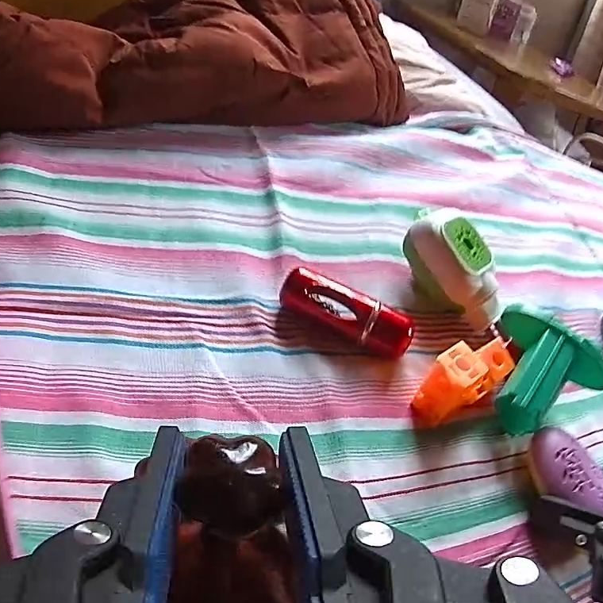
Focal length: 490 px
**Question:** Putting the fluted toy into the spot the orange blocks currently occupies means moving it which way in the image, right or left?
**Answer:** right

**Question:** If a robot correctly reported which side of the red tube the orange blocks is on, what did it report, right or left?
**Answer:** right

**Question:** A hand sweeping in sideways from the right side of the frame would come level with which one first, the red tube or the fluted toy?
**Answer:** the red tube

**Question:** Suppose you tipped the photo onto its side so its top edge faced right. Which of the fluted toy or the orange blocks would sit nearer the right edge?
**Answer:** the orange blocks

